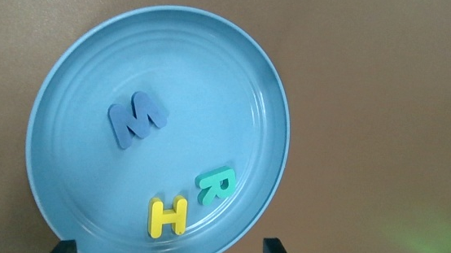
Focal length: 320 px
width of the blue plate: 7.6 inches
